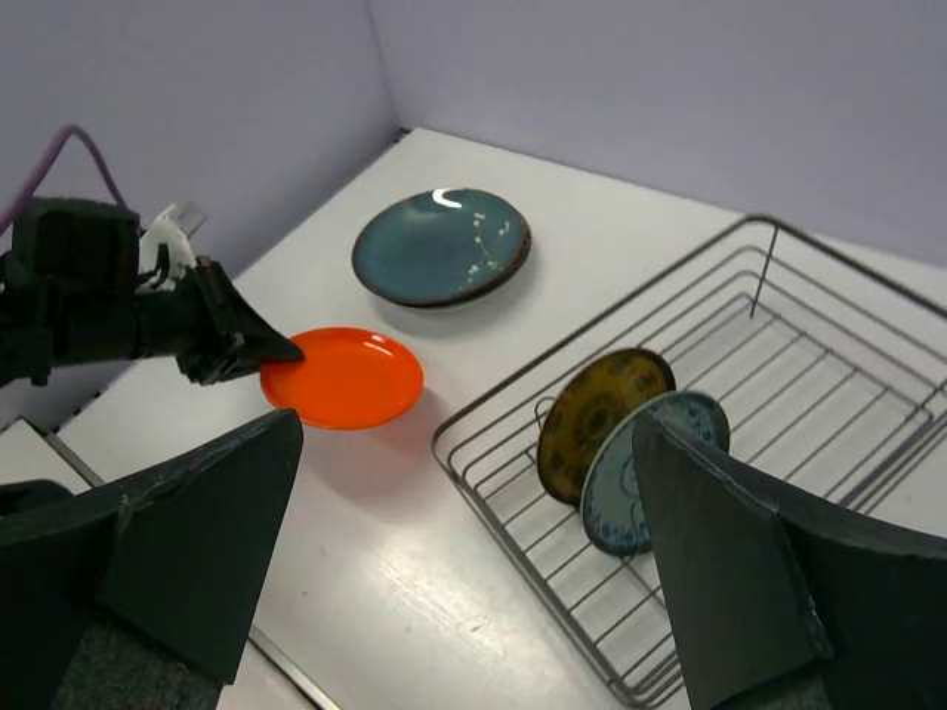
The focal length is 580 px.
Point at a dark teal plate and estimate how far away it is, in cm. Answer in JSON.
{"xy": [441, 246], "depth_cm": 73.3}
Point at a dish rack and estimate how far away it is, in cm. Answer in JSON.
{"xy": [438, 438], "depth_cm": 58.8}
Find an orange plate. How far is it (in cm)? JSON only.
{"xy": [342, 377], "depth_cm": 56.9}
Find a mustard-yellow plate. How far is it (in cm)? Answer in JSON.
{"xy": [600, 419], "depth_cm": 49.3}
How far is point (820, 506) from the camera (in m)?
0.086
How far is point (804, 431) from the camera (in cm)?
53.5
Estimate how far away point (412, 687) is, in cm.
45.8
